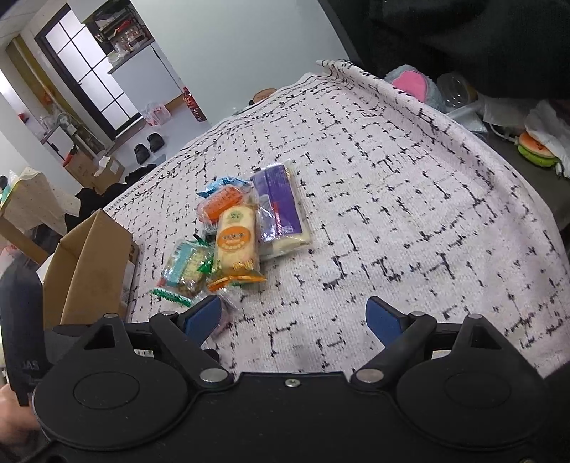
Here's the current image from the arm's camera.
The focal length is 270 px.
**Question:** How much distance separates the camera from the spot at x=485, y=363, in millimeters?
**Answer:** 50

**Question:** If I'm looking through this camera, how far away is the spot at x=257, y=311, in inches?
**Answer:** 9.6

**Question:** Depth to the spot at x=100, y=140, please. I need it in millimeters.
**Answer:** 2537

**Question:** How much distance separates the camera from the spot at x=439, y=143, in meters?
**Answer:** 0.237

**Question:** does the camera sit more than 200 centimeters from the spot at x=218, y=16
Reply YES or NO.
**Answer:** NO.

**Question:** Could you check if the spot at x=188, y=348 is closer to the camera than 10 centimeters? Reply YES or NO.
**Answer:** YES.

